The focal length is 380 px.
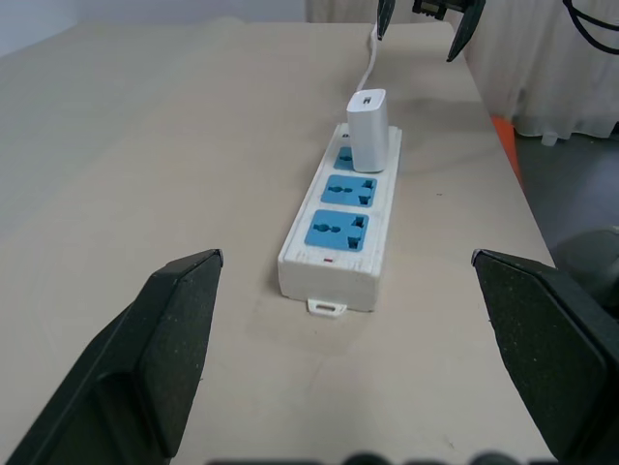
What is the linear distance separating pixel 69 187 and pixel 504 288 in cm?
36.4

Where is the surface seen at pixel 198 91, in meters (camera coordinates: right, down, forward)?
(-0.141, -0.181, 0.481)

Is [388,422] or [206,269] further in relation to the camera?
[388,422]

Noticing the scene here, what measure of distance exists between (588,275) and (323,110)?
30.9cm

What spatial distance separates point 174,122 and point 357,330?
1.070ft

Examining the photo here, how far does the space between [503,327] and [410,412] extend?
10.6 cm

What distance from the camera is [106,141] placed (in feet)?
1.30

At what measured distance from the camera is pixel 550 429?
7.1cm

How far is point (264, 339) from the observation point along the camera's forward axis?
0.21 metres

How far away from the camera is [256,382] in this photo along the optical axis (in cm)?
19.2

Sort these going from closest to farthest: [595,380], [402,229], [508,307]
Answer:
1. [595,380]
2. [508,307]
3. [402,229]

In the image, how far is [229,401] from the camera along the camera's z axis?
185 millimetres

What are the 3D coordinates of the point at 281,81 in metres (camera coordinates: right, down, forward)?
(-0.036, -0.195, 0.488)

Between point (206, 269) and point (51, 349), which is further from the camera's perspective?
point (51, 349)

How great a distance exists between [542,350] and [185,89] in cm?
50.6

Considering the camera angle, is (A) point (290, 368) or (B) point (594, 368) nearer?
(B) point (594, 368)

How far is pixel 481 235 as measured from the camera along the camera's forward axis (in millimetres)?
260

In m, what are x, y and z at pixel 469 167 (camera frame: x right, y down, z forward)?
(0.137, -0.057, 0.325)

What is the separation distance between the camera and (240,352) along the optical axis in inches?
8.07

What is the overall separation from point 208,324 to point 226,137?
0.33 metres

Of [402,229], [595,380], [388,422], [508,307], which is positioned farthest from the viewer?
[402,229]

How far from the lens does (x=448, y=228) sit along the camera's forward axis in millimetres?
267

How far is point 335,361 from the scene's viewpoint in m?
0.20
